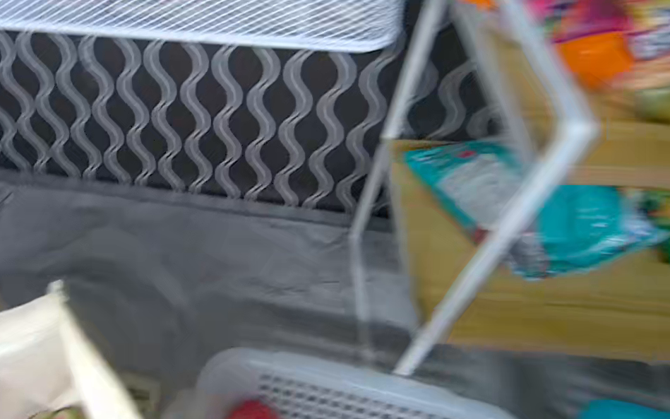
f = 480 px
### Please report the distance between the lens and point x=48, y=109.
561 millimetres

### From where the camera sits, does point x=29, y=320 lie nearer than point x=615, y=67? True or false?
True

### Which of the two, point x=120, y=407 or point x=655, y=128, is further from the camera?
Point x=655, y=128

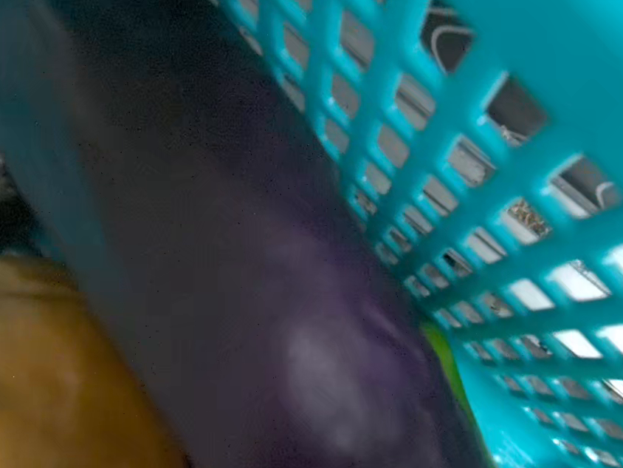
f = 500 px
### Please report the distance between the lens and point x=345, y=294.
70 millimetres

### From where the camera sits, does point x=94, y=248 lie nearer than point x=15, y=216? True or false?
True

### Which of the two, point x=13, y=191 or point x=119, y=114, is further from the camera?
Point x=13, y=191

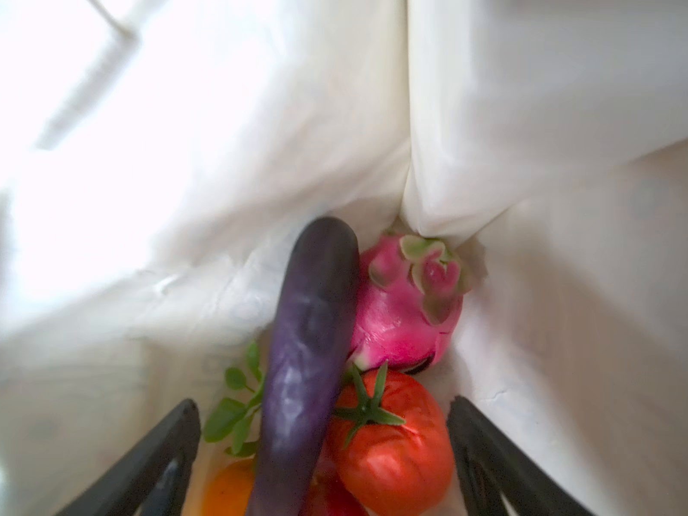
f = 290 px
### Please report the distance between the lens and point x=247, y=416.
191 millimetres

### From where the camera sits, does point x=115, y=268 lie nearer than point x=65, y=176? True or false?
False

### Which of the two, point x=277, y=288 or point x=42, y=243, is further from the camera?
Point x=277, y=288

